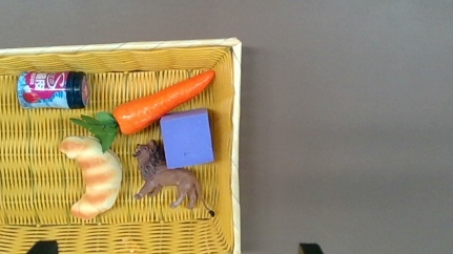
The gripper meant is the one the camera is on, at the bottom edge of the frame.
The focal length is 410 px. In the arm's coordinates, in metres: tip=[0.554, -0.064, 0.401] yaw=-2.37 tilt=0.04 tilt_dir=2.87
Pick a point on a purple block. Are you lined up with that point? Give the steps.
Purple block: pixel (187, 134)
Going straight down, the gripper lands at: (193, 110)
Offset right in the picture: about -0.007 m
Offset up in the picture: about -0.028 m
Picture right, in the arm's axes = (cos(yaw), sin(yaw)) = (cos(-2.37), sin(-2.37)) = (-0.717, -0.697)
Picture up, in the arm's axes = (-sin(yaw), cos(yaw)) = (0.697, -0.717)
Move = offset right * picture right + offset up * picture up = -0.007 * (-0.717, -0.697) + (-0.028) * (0.697, -0.717) = (-0.014, 0.025) m
Goal = tip + move = (0.554, -0.064) + (-0.014, 0.025) = (0.540, -0.039) m
Distance to move = sqrt((-0.014)^2 + 0.025^2) = 0.029 m
Lined up (within 0.02 m)? 0.029 >= 0.02, so no
